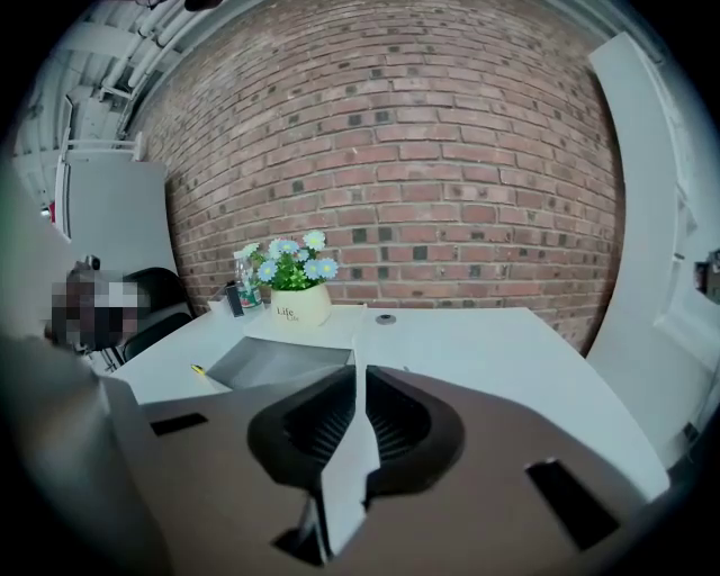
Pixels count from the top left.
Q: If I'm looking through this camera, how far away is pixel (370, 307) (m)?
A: 0.574 meters
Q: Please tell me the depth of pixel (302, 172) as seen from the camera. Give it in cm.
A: 46.0 centimeters
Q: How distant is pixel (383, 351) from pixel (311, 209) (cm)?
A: 45.6 centimeters
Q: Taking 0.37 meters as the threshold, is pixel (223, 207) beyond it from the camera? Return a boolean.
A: true
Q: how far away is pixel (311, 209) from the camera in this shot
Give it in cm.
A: 49.6 centimeters
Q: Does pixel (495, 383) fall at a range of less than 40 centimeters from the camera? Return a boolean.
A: true
